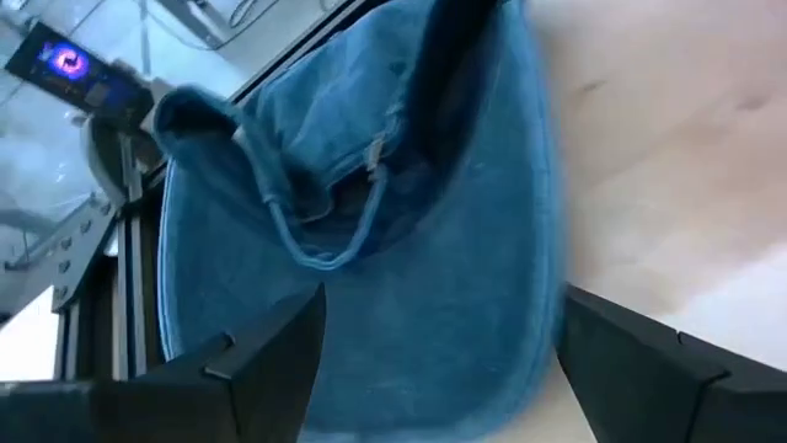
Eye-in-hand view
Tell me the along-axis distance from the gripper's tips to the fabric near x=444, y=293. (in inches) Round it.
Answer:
approx. 1 in
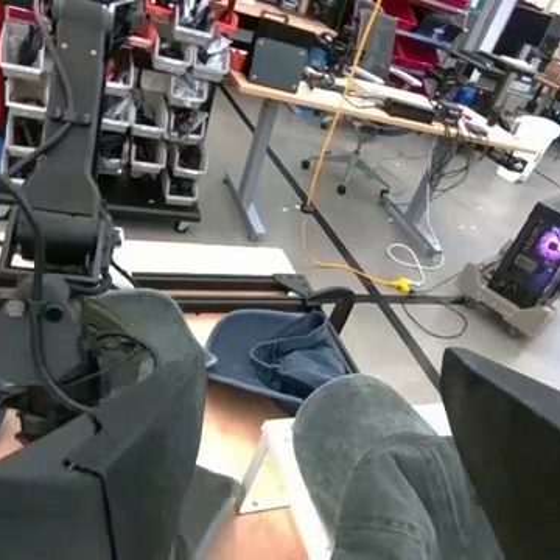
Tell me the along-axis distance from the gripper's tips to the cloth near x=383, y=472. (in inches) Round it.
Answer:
approx. 8 in
